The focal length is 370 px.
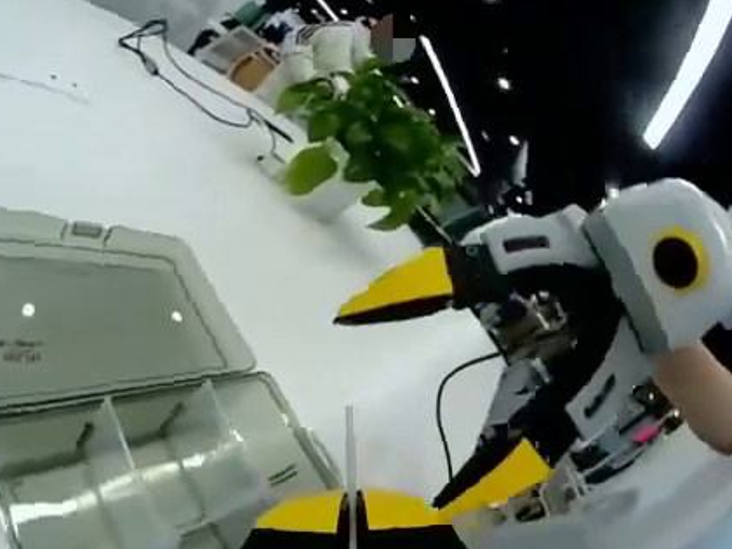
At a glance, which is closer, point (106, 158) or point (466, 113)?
point (106, 158)

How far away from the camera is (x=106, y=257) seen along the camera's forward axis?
0.18 metres

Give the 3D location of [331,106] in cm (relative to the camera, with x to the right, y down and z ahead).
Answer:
(-5.3, -27.7, 55.6)

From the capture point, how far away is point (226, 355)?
203 mm

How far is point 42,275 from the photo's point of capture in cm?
13.2

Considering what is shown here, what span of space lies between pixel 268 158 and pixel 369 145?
0.21 metres

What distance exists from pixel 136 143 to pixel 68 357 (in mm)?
307

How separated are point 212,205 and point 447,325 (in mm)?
758

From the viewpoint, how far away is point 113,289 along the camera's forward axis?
17.2cm

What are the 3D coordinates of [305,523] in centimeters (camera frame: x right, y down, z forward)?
(-1.5, 6.1, 7.5)

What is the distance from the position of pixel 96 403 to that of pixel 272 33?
536.8 cm

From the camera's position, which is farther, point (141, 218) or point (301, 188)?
point (301, 188)

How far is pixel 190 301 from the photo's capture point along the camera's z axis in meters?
0.22

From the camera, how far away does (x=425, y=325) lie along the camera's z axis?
0.79m

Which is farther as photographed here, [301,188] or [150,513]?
[301,188]

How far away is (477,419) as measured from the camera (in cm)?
64.1

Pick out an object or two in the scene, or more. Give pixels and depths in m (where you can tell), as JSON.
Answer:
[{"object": "divider", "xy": [348, 456]}, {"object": "box", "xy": [98, 478], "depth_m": 0.112}]

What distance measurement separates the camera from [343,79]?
0.63 m
